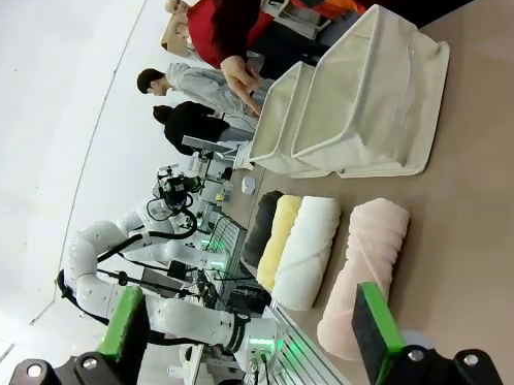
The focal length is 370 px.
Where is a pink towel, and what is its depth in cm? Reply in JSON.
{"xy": [366, 268], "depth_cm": 46.3}
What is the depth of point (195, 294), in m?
2.764
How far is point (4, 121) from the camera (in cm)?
418.2
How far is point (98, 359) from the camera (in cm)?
8.9
